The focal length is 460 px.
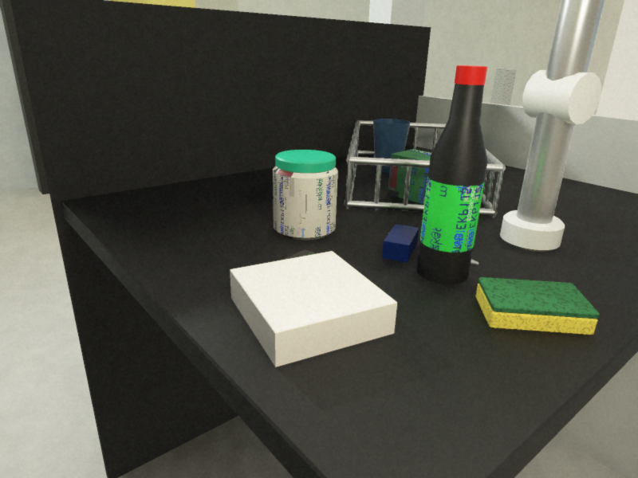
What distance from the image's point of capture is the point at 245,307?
1.426 ft

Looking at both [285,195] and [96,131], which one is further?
[96,131]

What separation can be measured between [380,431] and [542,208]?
1.380ft

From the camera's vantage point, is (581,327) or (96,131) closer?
(581,327)

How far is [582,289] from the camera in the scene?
1.705ft

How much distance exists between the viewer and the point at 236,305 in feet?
1.521

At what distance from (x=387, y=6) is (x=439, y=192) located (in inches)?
51.66

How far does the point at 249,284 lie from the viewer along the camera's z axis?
0.436 m

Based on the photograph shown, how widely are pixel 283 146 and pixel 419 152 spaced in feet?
1.042

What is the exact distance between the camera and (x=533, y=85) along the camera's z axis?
57.5cm

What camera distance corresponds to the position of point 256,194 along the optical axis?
81.9cm

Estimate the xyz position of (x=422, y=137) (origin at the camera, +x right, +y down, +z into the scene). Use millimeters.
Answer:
(282, -278, 1260)

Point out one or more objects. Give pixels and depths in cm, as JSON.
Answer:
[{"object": "cup", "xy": [389, 138], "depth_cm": 95.7}, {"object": "block", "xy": [400, 243], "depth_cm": 56.8}, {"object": "bottle", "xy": [454, 185], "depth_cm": 47.9}, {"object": "jar", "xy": [305, 193], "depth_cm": 60.0}]

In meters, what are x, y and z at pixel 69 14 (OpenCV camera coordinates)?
(-0.371, -0.334, 0.687)

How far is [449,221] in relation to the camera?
495 millimetres

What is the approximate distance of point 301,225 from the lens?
0.617m

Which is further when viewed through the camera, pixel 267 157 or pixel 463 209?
pixel 267 157

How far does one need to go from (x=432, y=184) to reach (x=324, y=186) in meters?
0.158
